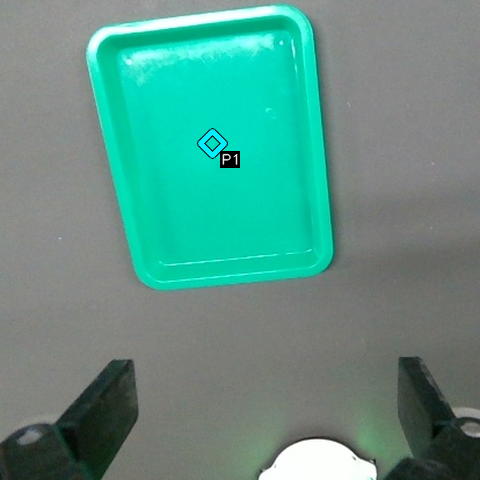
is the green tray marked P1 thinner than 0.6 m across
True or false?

true

